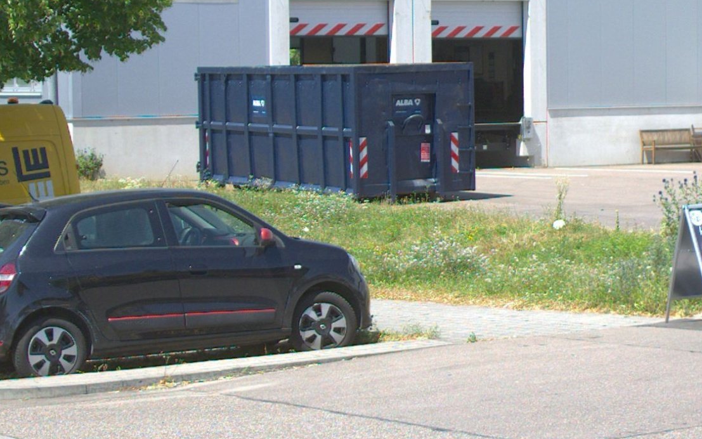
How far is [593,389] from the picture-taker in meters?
15.1

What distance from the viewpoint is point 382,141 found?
126 feet

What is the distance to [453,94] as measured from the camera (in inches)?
1536

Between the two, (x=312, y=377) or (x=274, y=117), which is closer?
(x=312, y=377)

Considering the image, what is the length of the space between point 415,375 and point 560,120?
3789 cm

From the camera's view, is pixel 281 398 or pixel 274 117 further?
pixel 274 117

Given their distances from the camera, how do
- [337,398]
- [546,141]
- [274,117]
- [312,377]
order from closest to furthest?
[337,398]
[312,377]
[274,117]
[546,141]

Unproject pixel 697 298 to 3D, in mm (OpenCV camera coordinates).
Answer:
(3066, 693, 19178)

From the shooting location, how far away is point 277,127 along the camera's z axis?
41.9 meters

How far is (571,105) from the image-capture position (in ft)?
178

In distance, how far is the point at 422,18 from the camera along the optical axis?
52.1 metres

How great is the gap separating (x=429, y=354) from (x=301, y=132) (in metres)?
23.1

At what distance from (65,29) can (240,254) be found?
5.79 m

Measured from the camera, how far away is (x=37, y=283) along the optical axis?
17622 millimetres

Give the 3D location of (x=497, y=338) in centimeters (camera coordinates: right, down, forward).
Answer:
(125, 101, 1849)

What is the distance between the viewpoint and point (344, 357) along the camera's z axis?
704 inches

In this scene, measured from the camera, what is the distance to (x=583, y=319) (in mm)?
20592

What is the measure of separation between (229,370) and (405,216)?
1725 centimetres

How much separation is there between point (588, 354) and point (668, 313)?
134 inches

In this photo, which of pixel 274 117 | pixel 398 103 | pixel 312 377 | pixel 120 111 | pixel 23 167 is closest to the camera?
pixel 312 377

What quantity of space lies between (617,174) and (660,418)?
108 ft

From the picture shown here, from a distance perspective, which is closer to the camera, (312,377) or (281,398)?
(281,398)

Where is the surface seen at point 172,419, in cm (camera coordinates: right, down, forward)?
(-123, 137, 1503)
